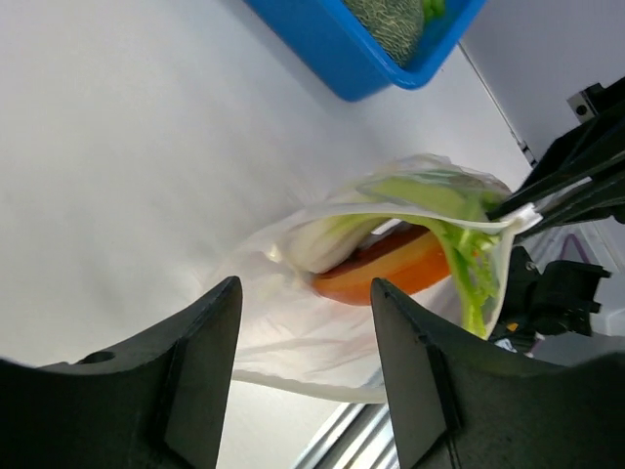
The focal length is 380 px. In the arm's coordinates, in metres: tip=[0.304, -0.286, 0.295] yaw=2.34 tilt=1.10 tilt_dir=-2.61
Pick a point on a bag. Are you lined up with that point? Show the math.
Bag: at (309, 344)
Spot straight below the gripper: (198, 298)
Offset right in the picture: about 0.129 m
Offset up in the picture: about -0.050 m
Picture right, in the arm's axes = (cos(yaw), sin(yaw)) = (cos(2.34), sin(2.34)) = (-0.696, 0.718)
Picture up, in the arm's axes = (-sin(yaw), cos(yaw)) = (-0.718, -0.696)
Move = offset right * picture right + offset up * picture up = 0.129 * (-0.696, 0.718) + (-0.050) * (-0.718, -0.696) = (-0.054, 0.127) m
Target = tip + move = (0.304, -0.286) + (-0.054, 0.127) = (0.250, -0.159) m
Length of the move = sqrt((-0.054)^2 + 0.127^2) = 0.138 m
Lined up (within 0.02 m)? 0.138 >= 0.02, so no
